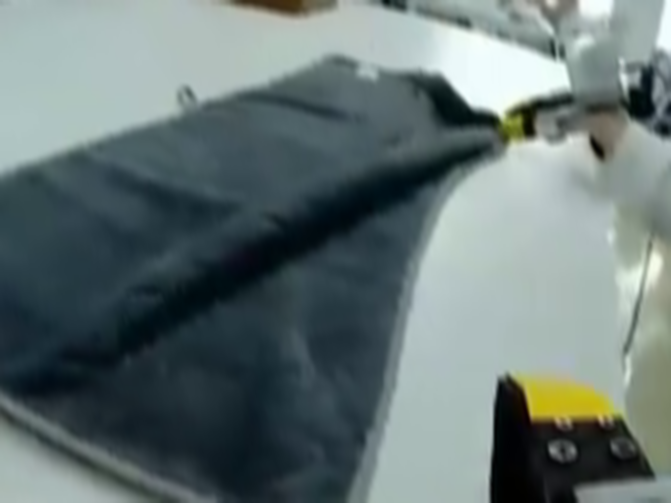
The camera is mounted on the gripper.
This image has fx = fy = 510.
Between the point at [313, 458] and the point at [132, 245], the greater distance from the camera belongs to the point at [132, 245].
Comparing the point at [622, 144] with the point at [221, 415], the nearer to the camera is the point at [221, 415].
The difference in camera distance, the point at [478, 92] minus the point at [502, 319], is 52 cm.
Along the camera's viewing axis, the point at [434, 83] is 66 cm out.
